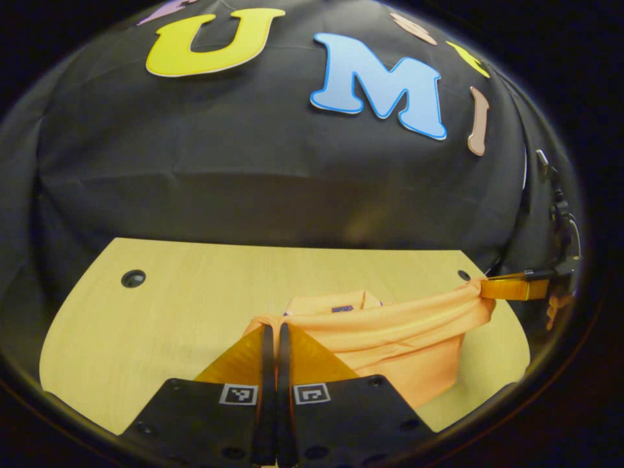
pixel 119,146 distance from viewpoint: 28.6 cm.
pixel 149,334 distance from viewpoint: 21.0 cm.
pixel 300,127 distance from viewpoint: 38.5 cm.
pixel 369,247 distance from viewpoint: 59.3 cm.
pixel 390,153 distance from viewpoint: 44.6 cm.
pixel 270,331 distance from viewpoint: 12.3 cm.
